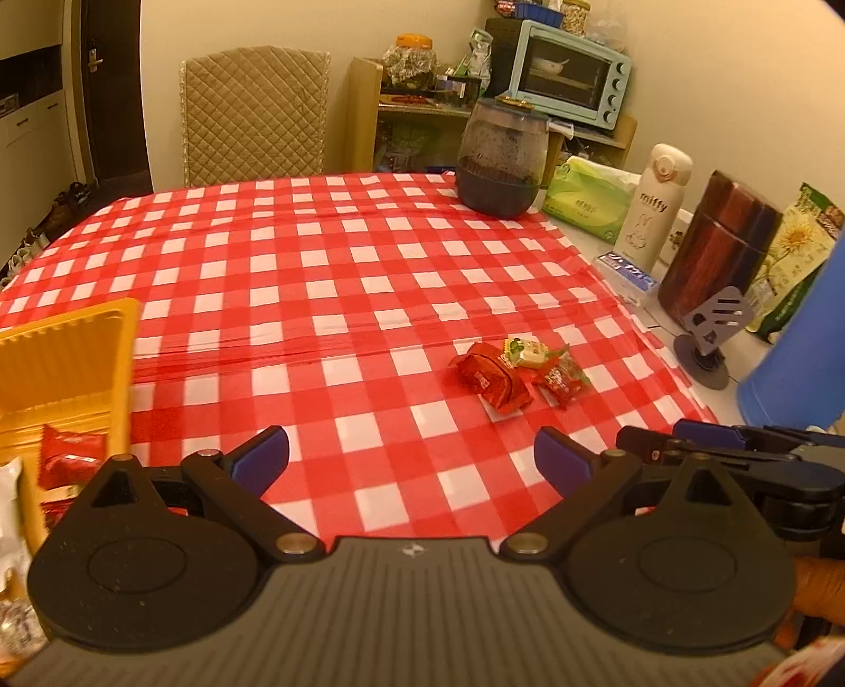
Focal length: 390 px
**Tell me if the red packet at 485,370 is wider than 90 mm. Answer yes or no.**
no

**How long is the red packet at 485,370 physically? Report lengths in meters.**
0.059 m

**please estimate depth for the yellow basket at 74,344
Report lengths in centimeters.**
21.7 cm

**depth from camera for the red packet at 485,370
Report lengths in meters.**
0.295 m

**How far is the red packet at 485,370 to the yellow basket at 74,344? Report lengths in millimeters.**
322 mm

